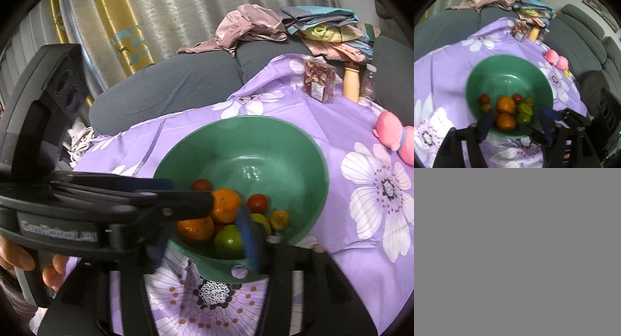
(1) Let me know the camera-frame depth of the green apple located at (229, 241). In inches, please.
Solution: about 5.5 in
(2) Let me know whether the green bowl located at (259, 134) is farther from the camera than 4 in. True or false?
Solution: true
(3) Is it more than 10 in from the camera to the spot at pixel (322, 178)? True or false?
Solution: false
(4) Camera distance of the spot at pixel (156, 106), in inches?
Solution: about 22.2 in
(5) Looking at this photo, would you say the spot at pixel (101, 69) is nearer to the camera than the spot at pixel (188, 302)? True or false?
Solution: false
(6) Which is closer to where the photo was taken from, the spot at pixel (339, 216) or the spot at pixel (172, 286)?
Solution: the spot at pixel (172, 286)
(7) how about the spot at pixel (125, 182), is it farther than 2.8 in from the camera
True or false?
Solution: true
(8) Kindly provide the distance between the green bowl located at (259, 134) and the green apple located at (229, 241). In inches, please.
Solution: about 6.4 in
